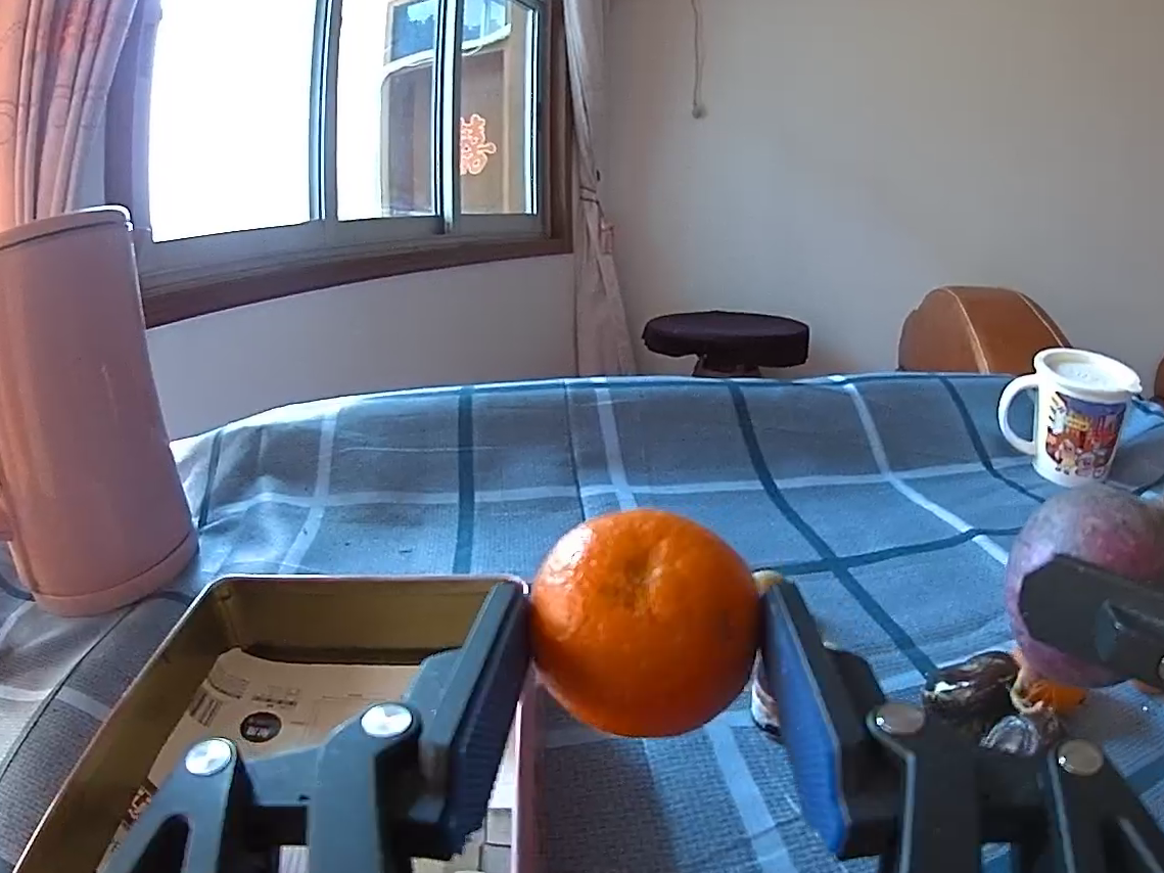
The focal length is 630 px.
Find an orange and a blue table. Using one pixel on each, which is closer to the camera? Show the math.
Orange: at (643, 623), depth ~ 10.6 cm
Blue table: at (663, 439), depth ~ 45.8 cm
Compare the depths: 10.6 < 45.8
Answer: orange
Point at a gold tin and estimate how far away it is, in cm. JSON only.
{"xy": [150, 694], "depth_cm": 16.4}
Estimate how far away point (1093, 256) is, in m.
2.005
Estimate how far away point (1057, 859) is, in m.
0.049
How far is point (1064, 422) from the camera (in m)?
0.424
